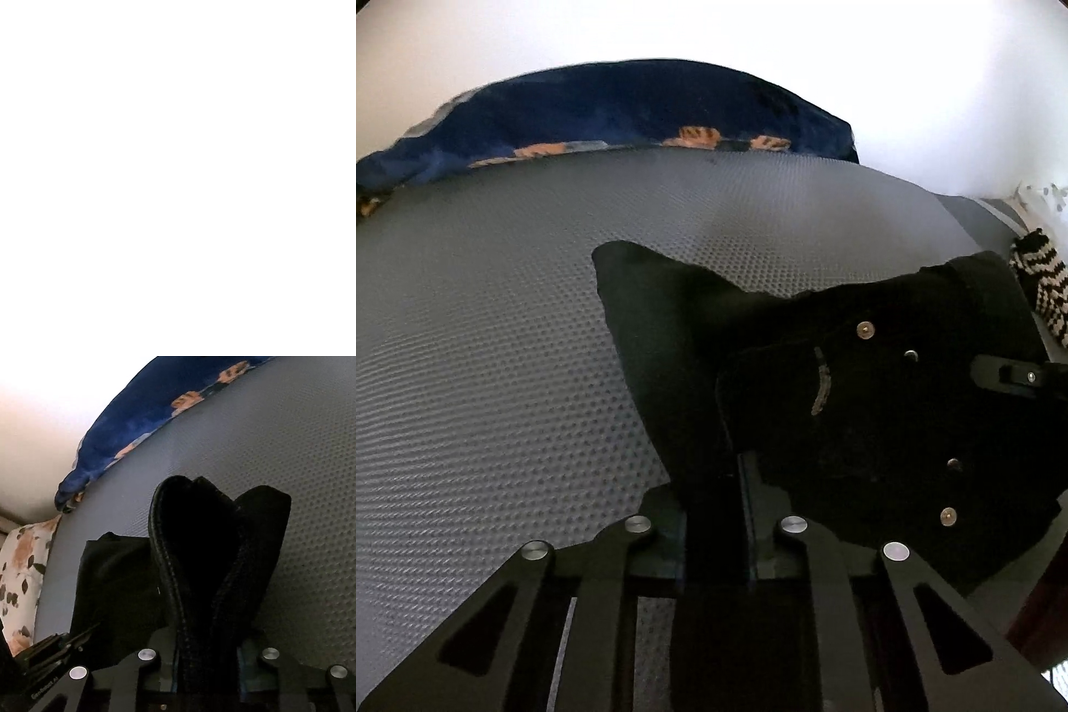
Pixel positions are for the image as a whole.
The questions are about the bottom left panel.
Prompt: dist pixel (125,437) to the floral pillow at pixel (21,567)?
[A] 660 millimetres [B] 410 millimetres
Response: A

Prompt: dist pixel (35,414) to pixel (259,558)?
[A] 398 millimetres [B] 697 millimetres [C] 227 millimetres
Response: B

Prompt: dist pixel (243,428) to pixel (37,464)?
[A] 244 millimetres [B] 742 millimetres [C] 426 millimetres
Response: B

